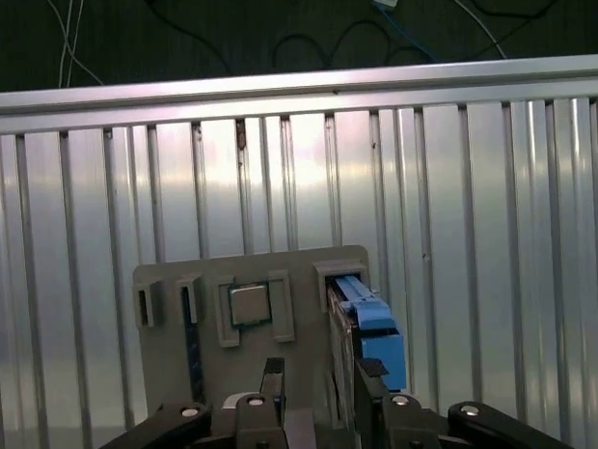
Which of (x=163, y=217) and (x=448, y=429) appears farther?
(x=163, y=217)

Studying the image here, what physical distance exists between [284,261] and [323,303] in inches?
2.16

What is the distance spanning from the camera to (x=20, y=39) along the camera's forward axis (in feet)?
3.844

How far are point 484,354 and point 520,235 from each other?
0.371ft

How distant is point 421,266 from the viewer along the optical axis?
0.344 meters

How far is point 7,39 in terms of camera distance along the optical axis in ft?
3.846

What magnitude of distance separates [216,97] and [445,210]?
0.229 m

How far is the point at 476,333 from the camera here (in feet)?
1.131

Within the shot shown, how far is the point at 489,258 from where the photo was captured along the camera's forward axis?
0.344 m

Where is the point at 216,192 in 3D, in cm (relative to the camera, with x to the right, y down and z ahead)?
(-7.3, -2.8, 34.1)

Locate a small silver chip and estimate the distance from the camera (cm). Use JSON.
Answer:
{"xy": [247, 303], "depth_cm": 32.5}

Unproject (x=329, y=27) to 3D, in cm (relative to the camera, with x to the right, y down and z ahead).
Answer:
(9.3, -60.1, 116.6)

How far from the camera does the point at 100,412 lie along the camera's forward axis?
1.122ft

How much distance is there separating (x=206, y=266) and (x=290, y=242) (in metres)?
0.076

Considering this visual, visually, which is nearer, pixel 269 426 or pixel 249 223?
pixel 269 426

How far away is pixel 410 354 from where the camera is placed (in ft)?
1.131

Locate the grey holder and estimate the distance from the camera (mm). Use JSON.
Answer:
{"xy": [174, 279], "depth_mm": 334}

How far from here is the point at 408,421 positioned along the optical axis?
0.338ft
